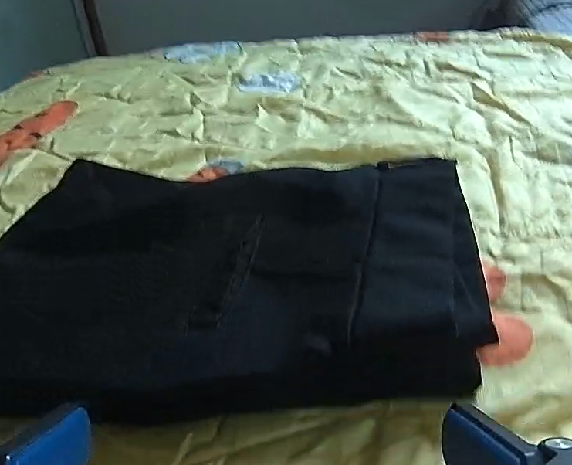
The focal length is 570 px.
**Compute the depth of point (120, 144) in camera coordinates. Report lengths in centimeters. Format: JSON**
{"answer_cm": 50.7}

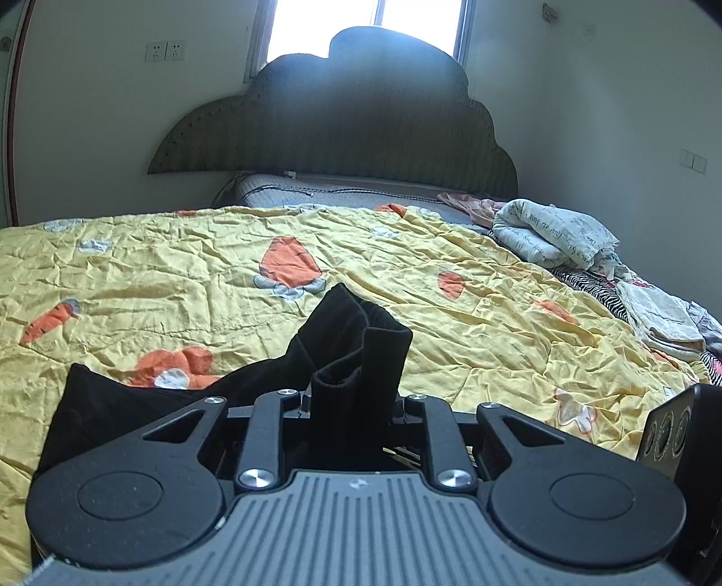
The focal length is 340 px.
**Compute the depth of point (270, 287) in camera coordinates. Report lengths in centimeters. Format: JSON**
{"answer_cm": 43.0}

